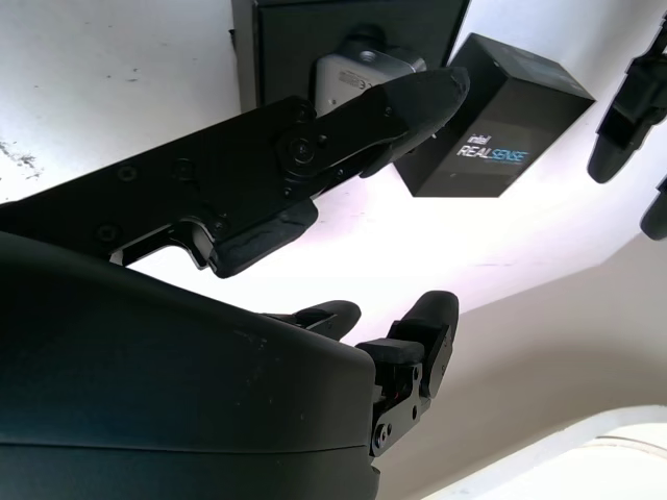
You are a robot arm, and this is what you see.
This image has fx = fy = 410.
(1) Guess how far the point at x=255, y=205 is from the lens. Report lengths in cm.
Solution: 8.5 cm
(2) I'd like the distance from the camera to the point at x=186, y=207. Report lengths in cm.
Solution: 7.7 cm
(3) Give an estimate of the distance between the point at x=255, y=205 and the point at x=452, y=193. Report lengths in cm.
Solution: 23.5 cm
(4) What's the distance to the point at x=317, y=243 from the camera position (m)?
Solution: 0.328 m
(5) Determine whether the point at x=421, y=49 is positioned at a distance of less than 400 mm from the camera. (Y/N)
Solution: Y
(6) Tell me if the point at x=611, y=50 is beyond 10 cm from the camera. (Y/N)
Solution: Y
